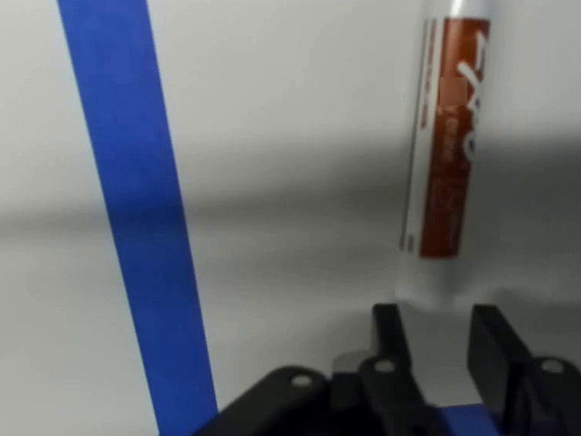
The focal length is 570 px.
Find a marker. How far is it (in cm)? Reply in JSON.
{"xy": [435, 190], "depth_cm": 17.7}
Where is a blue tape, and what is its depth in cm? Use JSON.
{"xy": [108, 25], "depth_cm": 15.6}
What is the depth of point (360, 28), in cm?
16.1
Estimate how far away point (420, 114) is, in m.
0.171
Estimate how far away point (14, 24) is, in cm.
15.4
